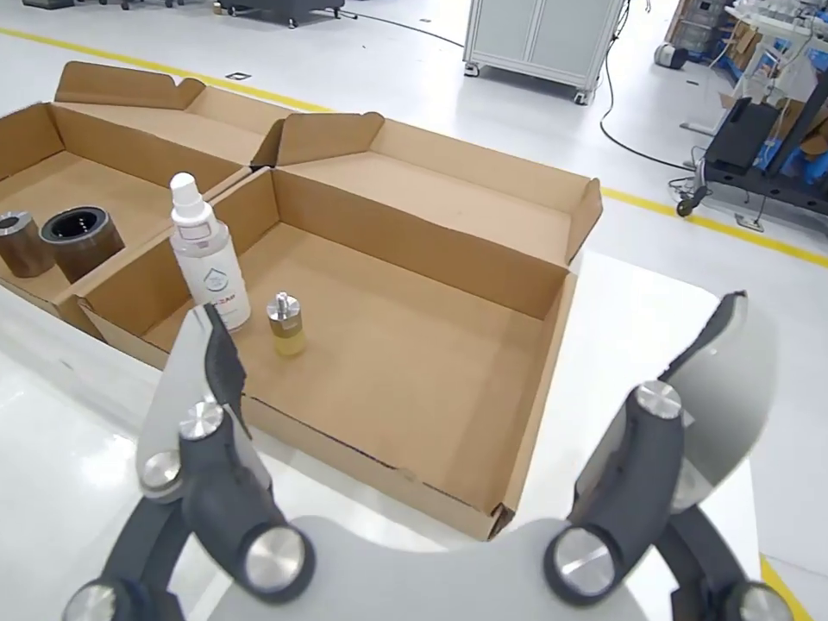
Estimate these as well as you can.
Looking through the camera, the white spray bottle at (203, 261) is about 29.8 cm away.
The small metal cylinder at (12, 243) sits 34.0 cm from the camera.
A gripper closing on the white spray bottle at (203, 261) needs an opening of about 4.0 cm.
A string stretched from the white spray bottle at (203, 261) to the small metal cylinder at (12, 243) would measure 20.9 cm.
